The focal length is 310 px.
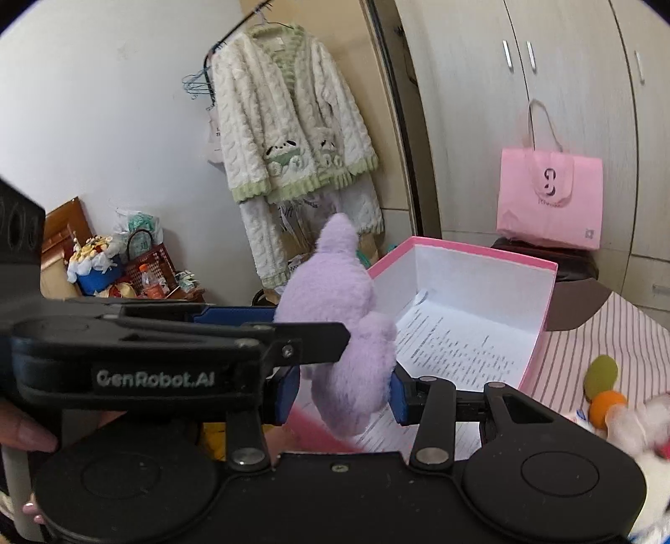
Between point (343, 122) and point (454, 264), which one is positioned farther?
point (343, 122)

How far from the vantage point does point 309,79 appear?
90.4 cm

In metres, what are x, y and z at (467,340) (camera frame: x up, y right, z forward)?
(-0.058, 0.165, 0.373)

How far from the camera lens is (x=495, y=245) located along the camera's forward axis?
0.871m

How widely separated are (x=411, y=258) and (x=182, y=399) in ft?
1.273

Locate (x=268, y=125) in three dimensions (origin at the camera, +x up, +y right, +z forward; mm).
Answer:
(535, -220, 867)

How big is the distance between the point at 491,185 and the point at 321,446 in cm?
94.0

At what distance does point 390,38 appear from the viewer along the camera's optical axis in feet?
2.928

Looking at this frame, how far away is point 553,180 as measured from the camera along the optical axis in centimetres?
65.7

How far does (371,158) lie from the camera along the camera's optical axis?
1.058 meters

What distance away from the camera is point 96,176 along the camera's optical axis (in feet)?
3.188

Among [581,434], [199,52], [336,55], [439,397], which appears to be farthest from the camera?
[199,52]

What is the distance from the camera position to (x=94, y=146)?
0.917 meters

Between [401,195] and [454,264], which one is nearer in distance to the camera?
[454,264]

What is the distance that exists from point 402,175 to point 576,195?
0.691 m

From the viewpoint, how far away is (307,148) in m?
0.945

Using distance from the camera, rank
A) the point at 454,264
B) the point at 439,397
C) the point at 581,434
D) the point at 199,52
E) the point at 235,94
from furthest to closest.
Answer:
the point at 199,52 → the point at 235,94 → the point at 454,264 → the point at 439,397 → the point at 581,434

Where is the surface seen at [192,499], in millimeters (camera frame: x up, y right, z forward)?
(-36, -26, 42)

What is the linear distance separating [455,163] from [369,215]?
0.462m

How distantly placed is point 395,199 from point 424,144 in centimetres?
27.8

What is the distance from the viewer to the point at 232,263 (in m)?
1.571

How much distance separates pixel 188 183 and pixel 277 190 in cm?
64.2

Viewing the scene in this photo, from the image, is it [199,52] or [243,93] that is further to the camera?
[199,52]
